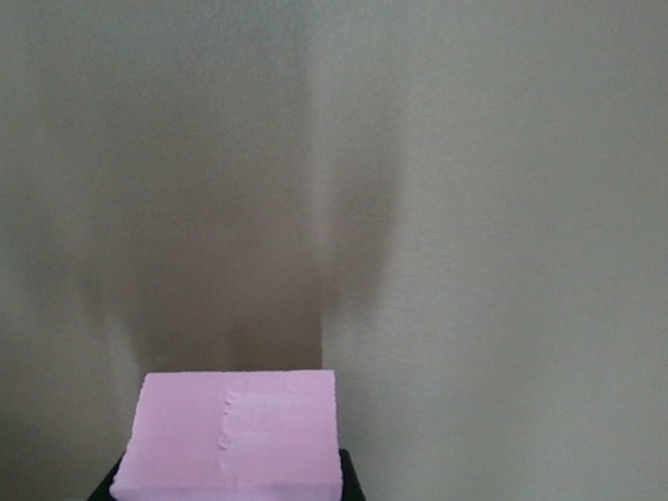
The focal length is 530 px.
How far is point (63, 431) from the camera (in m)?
0.210
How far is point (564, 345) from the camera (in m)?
0.196
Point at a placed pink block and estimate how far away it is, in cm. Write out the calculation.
Pixel: (227, 486)
Edge pixels: (112, 492), (340, 492)
Apparent size = 340 - 112 = 228 px
Real size ≈ 5.6 cm
Distance from the camera = focal length × real size / apparent size = 530 × 5.6 / 228 = 13.0 cm
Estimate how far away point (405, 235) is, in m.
0.184
